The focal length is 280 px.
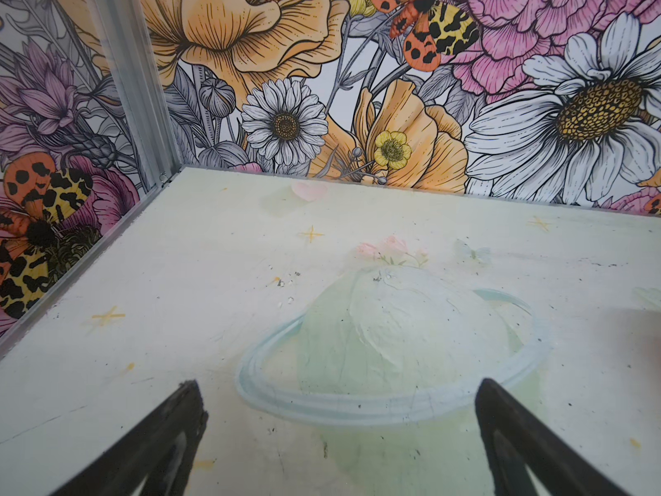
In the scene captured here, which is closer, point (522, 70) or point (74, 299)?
point (74, 299)

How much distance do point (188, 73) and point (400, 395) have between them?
45.2 centimetres

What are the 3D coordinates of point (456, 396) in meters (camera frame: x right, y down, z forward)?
(0.095, 0.104, 0.207)

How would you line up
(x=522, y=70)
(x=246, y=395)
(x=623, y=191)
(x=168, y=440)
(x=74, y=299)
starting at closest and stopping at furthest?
(x=168, y=440)
(x=246, y=395)
(x=74, y=299)
(x=522, y=70)
(x=623, y=191)

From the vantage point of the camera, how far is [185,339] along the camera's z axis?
0.228 metres

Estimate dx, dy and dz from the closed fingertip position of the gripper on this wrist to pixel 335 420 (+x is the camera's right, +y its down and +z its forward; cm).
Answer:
(0.0, 6.1, 9.6)

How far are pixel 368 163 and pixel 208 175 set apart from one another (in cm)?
24.5

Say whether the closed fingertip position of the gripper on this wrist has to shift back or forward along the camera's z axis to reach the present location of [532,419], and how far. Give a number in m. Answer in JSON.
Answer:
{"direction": "back", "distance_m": 0.022}

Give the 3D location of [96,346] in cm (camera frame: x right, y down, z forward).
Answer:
(-17.7, 6.9, 22.0)

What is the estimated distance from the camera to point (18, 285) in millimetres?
278

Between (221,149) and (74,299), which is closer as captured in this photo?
(74,299)

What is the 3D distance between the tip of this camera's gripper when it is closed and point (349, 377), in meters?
0.126

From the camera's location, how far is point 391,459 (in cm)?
17.8

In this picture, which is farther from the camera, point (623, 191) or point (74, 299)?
point (623, 191)

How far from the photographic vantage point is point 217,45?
0.368 metres

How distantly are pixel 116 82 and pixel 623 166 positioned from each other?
29.35 inches

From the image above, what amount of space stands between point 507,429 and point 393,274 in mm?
219

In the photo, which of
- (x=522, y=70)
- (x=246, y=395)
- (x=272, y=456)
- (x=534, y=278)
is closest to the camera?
(x=272, y=456)

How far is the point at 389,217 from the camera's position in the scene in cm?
37.0

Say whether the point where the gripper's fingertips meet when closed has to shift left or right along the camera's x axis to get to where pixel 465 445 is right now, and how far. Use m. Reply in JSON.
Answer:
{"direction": "right", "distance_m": 0.087}

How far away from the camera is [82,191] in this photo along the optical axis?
33.5 centimetres

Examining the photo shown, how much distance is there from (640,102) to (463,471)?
1.679 ft

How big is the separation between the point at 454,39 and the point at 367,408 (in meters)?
0.404

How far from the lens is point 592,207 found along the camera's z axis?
47.1 centimetres

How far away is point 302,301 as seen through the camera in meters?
0.262

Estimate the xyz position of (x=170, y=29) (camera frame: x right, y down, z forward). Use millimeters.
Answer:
(-205, -263, 361)

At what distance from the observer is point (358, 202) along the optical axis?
39.1cm
